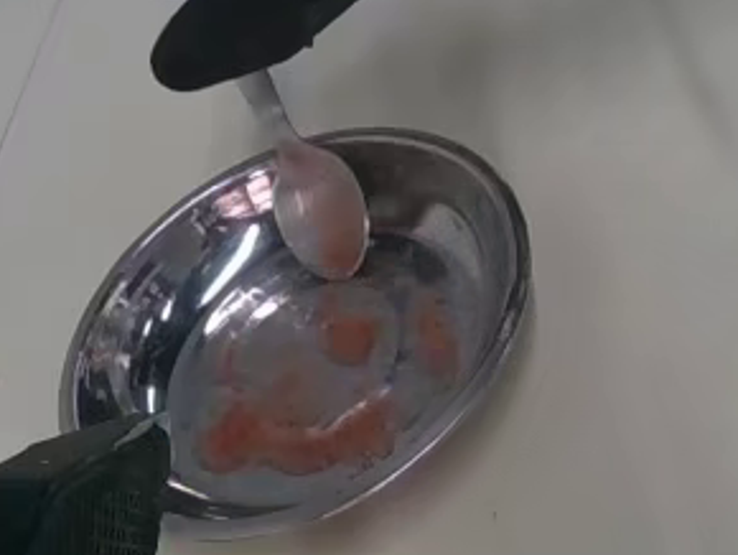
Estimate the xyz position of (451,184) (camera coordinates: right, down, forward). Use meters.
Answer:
(0.023, -0.026, 0.287)

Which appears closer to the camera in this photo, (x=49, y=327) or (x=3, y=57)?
(x=49, y=327)

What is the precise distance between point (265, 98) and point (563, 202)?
0.330ft

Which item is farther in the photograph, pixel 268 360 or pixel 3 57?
pixel 3 57

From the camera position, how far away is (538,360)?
26.5 centimetres

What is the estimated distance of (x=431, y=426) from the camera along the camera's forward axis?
0.794ft

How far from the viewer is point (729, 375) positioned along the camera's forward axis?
0.787 feet

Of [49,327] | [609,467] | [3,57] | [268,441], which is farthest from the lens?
[3,57]

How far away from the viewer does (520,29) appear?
0.365m

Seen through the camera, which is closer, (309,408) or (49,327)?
(309,408)

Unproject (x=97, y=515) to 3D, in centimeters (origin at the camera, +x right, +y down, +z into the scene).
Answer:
(-2.2, 1.9, 8.1)

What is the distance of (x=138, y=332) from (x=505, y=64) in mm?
154

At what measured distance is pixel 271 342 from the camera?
0.303 metres

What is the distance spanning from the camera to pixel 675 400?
0.241 metres

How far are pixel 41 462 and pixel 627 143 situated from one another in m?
0.254

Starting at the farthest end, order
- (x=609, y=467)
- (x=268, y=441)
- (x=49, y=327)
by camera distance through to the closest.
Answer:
(x=49, y=327) → (x=268, y=441) → (x=609, y=467)

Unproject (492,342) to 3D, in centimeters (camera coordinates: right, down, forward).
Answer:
(3.0, 1.6, 24.8)

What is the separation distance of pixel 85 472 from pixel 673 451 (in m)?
0.181

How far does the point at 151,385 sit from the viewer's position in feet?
0.994

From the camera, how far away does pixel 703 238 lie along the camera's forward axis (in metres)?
0.271

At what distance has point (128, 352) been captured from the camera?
0.306 m

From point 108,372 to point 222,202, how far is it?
0.211 ft
